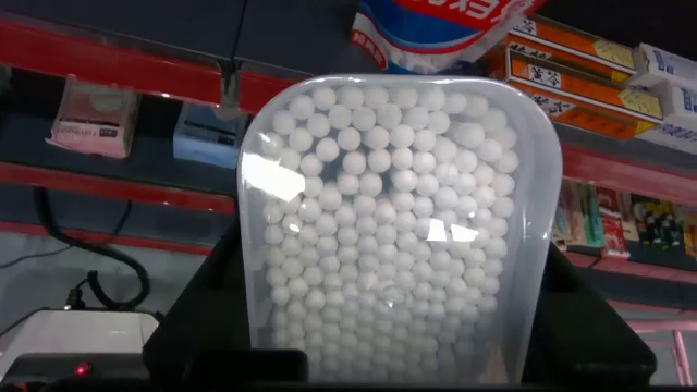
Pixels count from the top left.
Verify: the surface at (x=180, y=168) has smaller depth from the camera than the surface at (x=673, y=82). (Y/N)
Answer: N
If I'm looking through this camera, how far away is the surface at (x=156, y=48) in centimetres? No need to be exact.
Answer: 31 centimetres
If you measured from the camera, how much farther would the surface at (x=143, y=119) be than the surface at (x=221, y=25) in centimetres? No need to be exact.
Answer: 38 centimetres
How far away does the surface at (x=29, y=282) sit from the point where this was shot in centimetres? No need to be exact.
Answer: 102 centimetres
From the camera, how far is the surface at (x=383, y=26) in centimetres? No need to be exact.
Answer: 31 centimetres
